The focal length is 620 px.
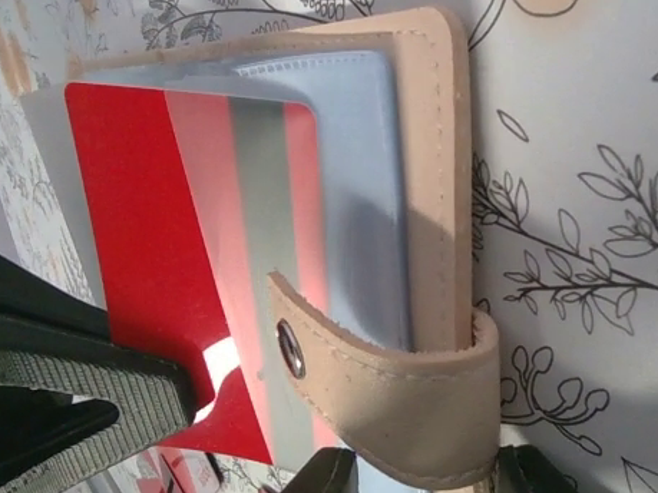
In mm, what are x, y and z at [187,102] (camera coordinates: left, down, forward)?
(25, -26, 118)

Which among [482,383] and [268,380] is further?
[268,380]

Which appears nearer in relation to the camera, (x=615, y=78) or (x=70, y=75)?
(x=615, y=78)

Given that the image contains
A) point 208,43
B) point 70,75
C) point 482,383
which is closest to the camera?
point 482,383

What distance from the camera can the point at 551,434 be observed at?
0.084 meters

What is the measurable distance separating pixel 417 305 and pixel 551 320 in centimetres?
2.5

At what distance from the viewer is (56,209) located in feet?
1.184

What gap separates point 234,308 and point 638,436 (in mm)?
85

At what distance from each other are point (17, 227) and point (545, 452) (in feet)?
1.698

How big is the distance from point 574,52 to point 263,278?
0.256ft

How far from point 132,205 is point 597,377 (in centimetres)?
9.5

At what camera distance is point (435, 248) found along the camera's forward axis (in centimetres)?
9.1

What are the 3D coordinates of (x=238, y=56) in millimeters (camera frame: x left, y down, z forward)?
(16, -36, 121)

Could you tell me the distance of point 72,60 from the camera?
0.243m

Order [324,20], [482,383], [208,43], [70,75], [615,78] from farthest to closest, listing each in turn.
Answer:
[70,75] → [208,43] → [324,20] → [482,383] → [615,78]

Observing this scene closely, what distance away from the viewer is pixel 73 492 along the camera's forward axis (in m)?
0.749

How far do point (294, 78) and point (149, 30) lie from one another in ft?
0.267

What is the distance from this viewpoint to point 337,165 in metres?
0.102

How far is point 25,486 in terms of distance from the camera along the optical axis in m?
0.149

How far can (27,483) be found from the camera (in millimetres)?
149

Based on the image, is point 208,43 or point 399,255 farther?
point 208,43

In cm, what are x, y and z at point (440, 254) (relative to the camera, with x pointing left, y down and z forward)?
(-1.7, 0.1, 9.0)

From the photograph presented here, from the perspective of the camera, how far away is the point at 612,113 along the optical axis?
0.206 feet
